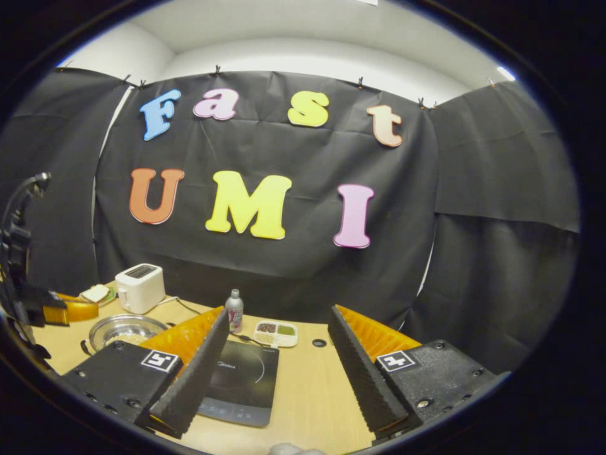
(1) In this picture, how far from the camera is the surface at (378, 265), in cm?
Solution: about 87.1 cm
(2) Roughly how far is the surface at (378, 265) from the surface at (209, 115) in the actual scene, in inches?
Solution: about 46.7 in
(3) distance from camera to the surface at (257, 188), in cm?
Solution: about 85.3 cm
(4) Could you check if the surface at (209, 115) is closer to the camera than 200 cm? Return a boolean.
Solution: true
